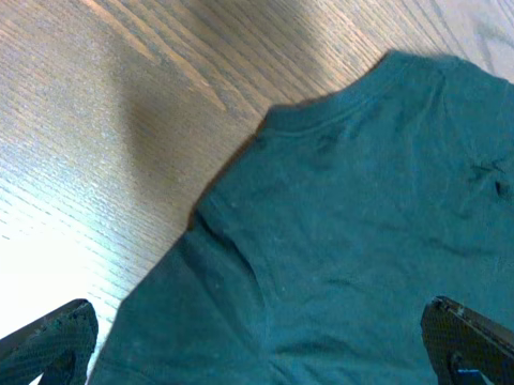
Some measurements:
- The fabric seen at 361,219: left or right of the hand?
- Right.
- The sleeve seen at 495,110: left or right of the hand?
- Right.
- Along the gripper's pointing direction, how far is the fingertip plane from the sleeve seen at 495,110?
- Around 33.8 cm.
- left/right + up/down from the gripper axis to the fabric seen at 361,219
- 9.7 cm right and 9.8 cm down.
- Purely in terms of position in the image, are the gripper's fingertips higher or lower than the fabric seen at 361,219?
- Lower.
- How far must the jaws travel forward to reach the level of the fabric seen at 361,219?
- Around 21.8 cm.
